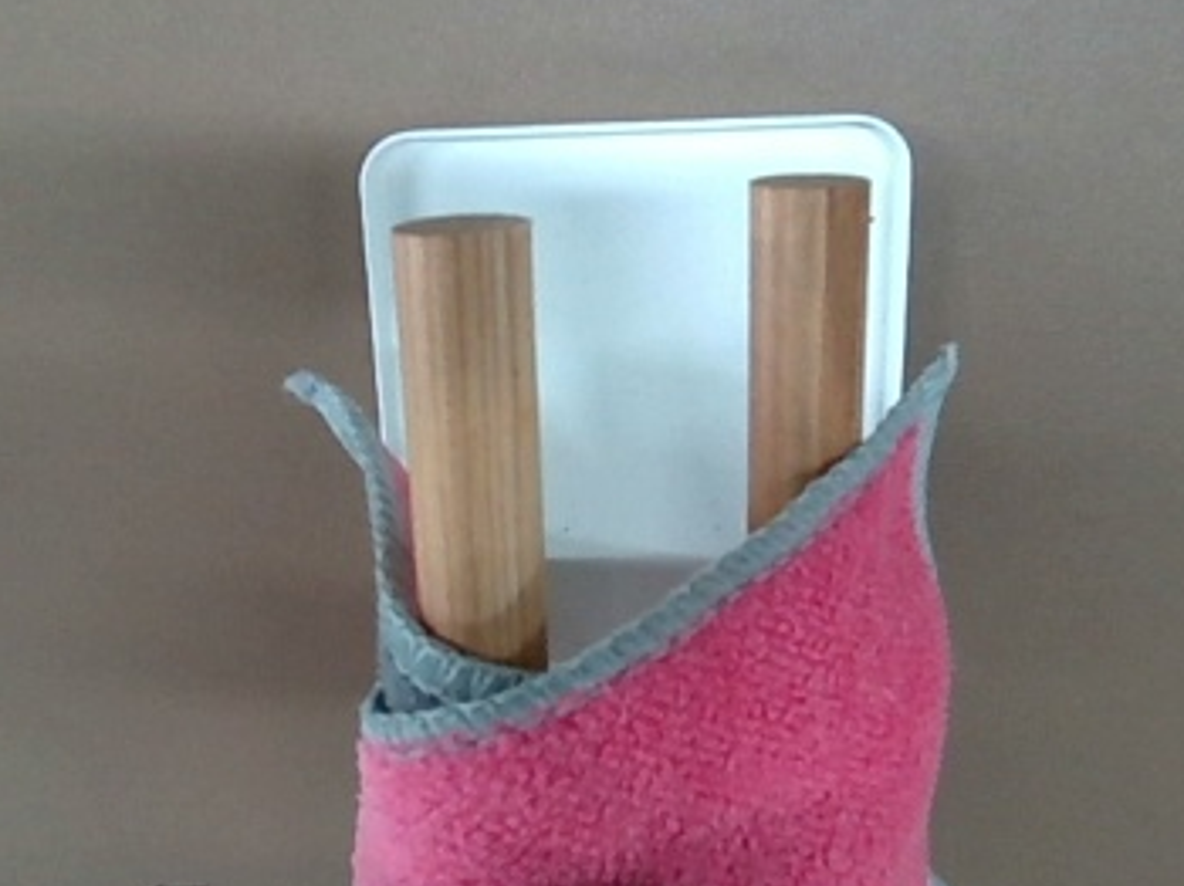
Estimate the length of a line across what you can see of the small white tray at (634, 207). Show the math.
Real span ≈ 9.3 cm
Opposite edges: (633, 126), (650, 572)
Span in the image = sqrt((650 - 633)^2 + (572 - 126)^2) = 446 px
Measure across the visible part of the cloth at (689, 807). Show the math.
Real span ≈ 7.7 cm
Opposite edges: (359, 820), (927, 799)
Span in the image = sqrt((927 - 359)^2 + (820 - 799)^2) = 568 px
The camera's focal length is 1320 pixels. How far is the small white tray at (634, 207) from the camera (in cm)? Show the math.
Distance = focal length * real span / span in the image = 1320 * 9.3 / 446 = 27.5 cm
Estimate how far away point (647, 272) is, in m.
0.261
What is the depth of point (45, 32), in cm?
25.8
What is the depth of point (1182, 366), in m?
0.263
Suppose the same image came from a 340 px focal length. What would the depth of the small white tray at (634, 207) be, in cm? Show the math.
Distance = focal length * real span / span in the image = 340 * 9.3 / 446 = 7.1 cm
